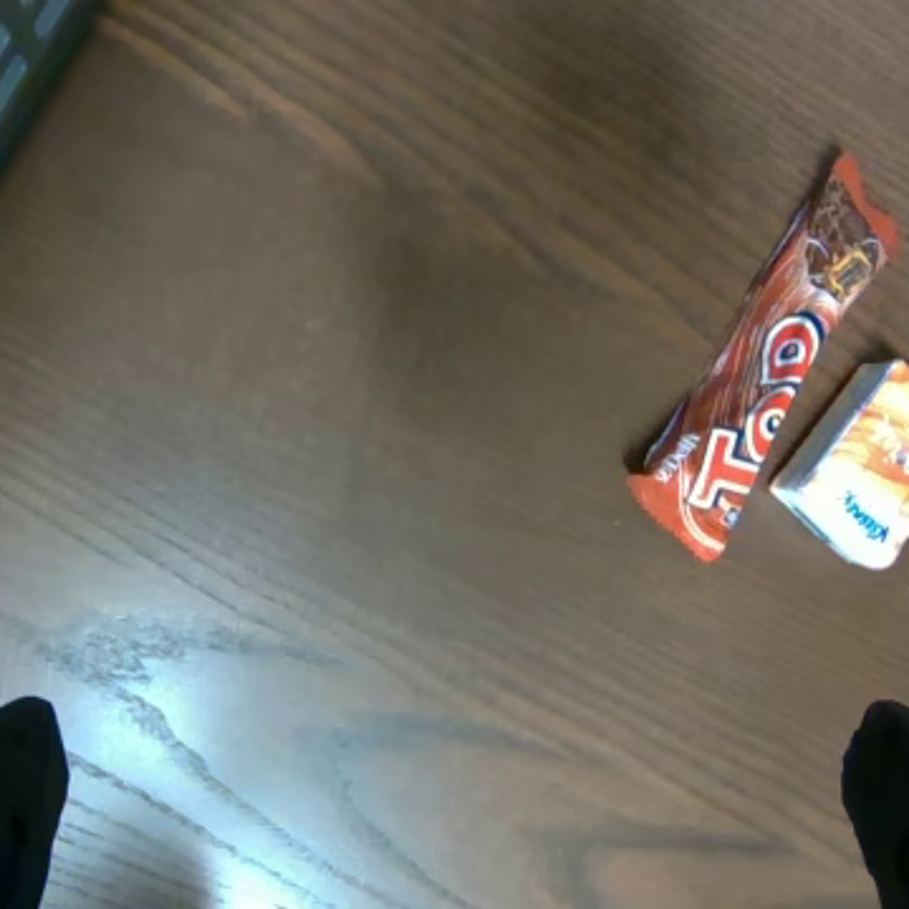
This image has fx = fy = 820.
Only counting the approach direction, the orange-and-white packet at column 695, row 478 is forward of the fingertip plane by 0.223 metres.
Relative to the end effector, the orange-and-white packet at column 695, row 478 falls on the right.
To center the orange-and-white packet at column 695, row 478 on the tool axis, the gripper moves 0.098 metres to the right and 0.081 metres down.
